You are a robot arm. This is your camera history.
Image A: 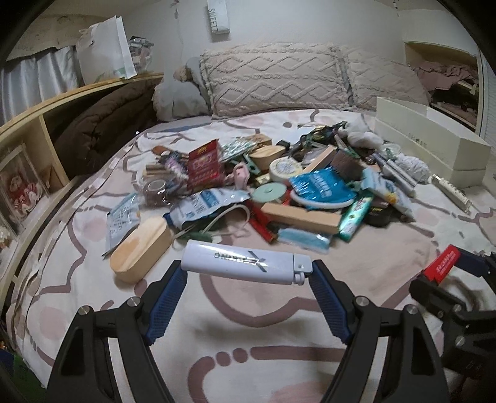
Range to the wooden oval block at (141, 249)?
approx. 171 mm
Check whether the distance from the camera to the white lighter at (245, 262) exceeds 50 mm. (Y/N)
Y
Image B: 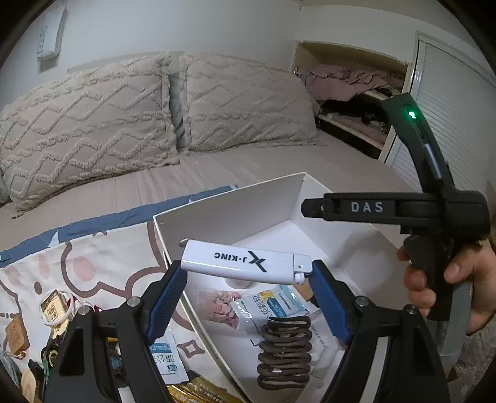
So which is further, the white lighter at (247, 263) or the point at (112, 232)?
the point at (112, 232)
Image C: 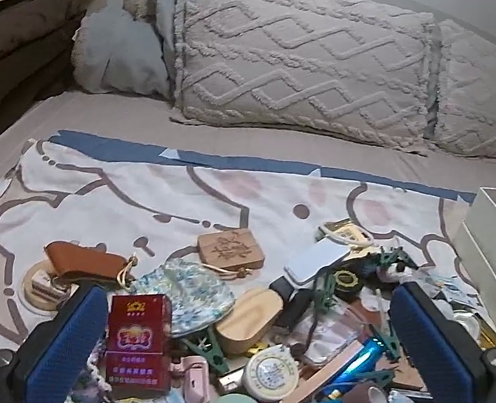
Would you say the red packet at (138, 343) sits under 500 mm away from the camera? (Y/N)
Y
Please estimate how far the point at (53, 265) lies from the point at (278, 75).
approx. 612 mm
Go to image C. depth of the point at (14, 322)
approx. 270 mm
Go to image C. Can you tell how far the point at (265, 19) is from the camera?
approx. 685 mm
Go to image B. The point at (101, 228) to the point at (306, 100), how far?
approx. 978 mm
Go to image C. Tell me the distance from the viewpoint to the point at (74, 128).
approx. 633 mm
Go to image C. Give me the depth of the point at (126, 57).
approx. 730 mm
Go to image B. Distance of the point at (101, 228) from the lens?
approx. 273 mm
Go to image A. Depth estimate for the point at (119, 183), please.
approx. 329 mm
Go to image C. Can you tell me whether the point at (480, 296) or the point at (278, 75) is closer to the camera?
the point at (480, 296)
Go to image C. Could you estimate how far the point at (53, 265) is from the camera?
approx. 293 mm
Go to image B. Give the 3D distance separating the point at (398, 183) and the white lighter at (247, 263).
approx. 914 mm
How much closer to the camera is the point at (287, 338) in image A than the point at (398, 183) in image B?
548 mm
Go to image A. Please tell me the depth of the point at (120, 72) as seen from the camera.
approx. 536 mm
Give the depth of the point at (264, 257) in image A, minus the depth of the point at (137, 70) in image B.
-270 mm
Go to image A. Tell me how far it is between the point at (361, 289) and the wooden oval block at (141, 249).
approx. 211 mm
